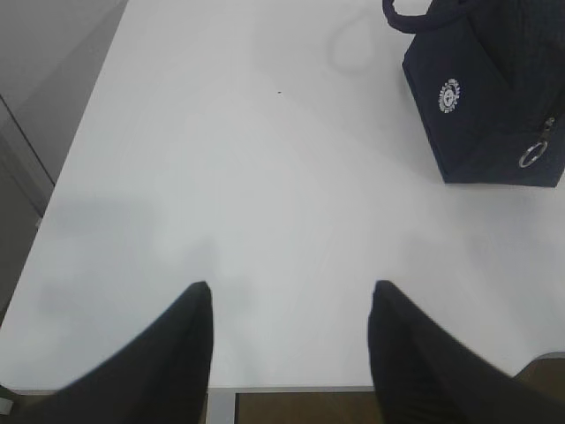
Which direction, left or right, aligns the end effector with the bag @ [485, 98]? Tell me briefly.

The bag @ [485, 98]? right.

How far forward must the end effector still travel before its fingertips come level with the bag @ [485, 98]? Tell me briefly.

Close to 10.2 inches.

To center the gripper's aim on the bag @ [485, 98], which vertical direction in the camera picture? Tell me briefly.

In the picture, up.

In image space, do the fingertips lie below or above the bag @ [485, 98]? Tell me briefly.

In the photo, the fingertips are below the bag @ [485, 98].

